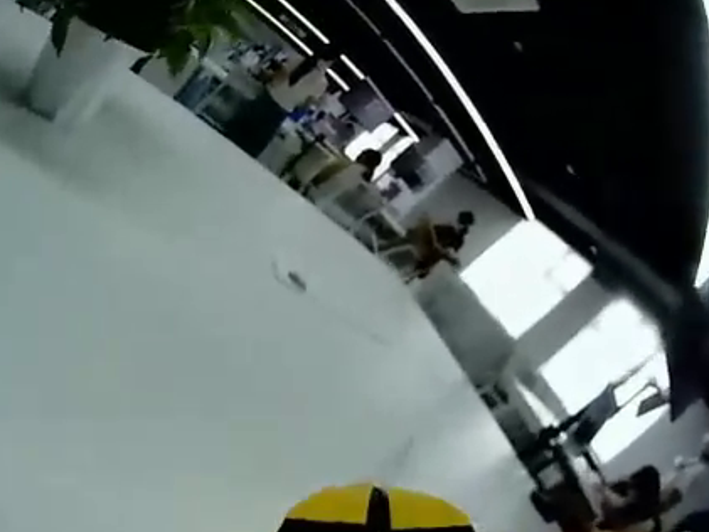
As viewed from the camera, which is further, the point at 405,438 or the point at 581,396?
the point at 581,396

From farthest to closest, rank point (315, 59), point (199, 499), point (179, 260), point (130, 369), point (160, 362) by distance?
point (315, 59)
point (179, 260)
point (160, 362)
point (130, 369)
point (199, 499)

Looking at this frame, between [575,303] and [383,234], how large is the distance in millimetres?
2956

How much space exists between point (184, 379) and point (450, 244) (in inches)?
127.23

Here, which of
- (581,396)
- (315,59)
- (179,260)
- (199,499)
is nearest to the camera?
(199,499)

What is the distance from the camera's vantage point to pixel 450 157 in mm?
6187

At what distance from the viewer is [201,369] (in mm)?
257

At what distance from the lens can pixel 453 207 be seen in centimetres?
626.3

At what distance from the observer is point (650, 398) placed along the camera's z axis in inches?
48.08

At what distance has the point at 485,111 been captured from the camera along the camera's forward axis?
4137 millimetres

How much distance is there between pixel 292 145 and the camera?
301.6cm

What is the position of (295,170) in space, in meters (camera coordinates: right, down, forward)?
(-0.580, -0.941, 3.395)

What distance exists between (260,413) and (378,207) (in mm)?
2800

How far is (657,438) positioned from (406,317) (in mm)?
3980

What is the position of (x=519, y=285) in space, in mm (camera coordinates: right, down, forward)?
(2447, 237, 4916)

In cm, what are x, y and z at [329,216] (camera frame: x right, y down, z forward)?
(-20.3, -39.9, 284.6)

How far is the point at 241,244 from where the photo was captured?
1.614 feet

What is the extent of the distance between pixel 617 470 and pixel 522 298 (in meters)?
2.79

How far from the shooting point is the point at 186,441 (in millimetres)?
193

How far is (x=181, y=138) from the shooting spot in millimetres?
613

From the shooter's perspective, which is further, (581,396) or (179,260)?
(581,396)

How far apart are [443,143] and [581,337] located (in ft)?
13.06

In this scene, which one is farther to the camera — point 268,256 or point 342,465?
point 268,256
